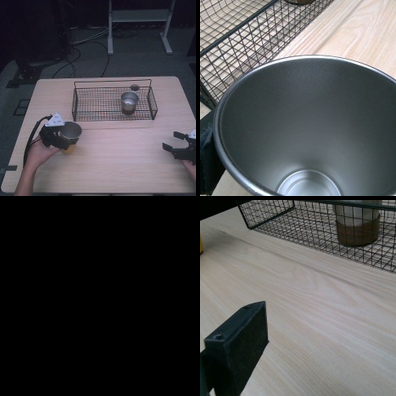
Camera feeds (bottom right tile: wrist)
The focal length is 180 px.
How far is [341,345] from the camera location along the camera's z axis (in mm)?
163

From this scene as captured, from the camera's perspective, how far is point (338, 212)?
0.834 ft

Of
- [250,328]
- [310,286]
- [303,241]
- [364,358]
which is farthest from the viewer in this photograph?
[303,241]

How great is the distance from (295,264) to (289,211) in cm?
26.4

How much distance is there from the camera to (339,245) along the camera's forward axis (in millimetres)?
292

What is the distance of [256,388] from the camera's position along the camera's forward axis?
0.156m

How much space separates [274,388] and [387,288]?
0.154m

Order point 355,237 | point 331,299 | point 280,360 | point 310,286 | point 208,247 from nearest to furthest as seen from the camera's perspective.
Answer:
point 280,360
point 331,299
point 310,286
point 355,237
point 208,247

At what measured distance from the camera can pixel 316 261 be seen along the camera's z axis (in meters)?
0.275

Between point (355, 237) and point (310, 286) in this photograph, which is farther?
point (355, 237)

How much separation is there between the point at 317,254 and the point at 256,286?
10.6 centimetres

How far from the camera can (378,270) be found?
226 millimetres

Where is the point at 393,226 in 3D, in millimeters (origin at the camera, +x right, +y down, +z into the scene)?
(164, -123, 297)

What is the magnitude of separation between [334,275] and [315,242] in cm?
10.4

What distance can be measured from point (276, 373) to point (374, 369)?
82 mm

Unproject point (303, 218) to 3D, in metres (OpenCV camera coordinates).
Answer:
(0.012, -0.179, 0.413)

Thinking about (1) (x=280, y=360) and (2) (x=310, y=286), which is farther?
(2) (x=310, y=286)

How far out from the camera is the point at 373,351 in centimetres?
15.0

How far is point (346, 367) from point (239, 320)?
0.104 metres

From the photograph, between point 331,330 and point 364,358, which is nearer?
point 364,358

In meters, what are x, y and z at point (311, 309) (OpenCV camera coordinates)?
(0.016, 0.013, 0.205)

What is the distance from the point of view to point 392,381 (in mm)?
129

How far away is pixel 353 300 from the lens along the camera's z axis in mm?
199
